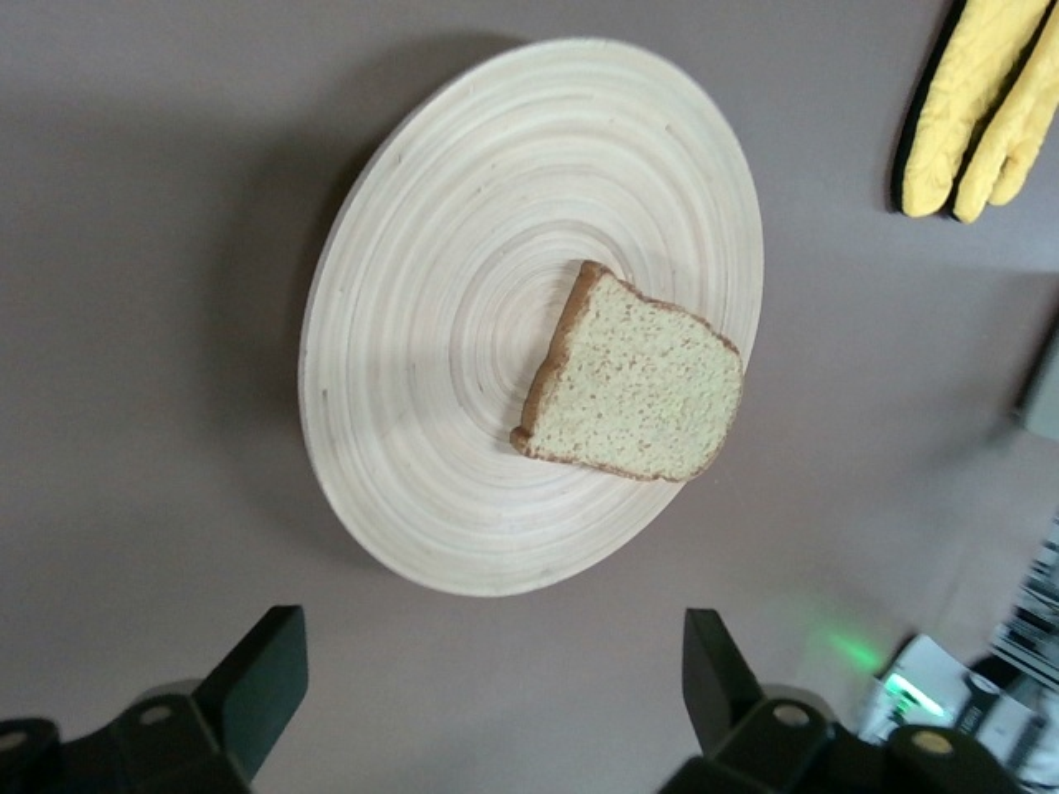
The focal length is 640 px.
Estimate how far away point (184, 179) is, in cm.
25.0
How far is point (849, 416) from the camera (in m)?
0.666
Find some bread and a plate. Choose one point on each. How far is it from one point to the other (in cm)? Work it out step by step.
Bread: pixel (637, 384), depth ≈ 39.4 cm
Plate: pixel (571, 149), depth ≈ 32.5 cm
Offset across the image ≈ 12.5 cm
Depth offset = 39.4 - 32.5 = 6.9 cm
Distance = √(offset across the image² + depth offset²) = √(12.5² + 6.9²) = 14.3 cm
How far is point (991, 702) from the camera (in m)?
1.023
